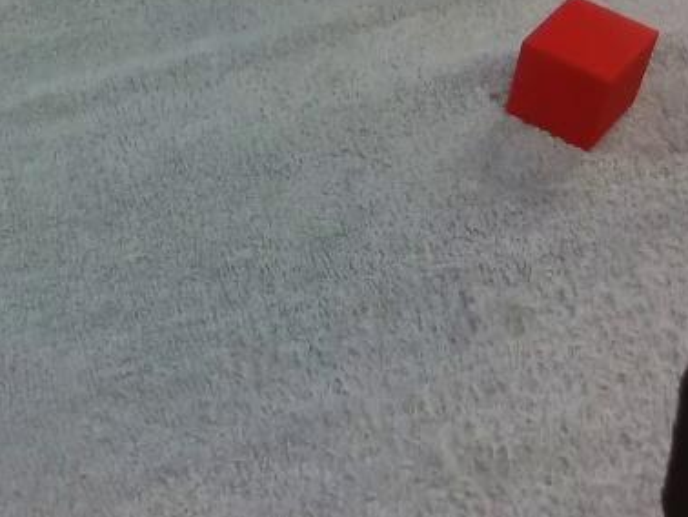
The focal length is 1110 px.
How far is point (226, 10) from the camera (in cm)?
53.9
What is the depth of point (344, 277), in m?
0.416
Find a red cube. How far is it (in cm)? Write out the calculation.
Position in the image: (577, 70)
Endpoints: (551, 133), (606, 7)
Apparent size = sqrt((606 - 551)^2 + (133 - 7)^2) = 137 px
Actual size ≈ 5.5 cm
Depth = focal length * actual size / apparent size = 1110 * 5.5 / 137 = 44.6 cm
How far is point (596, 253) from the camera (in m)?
0.417
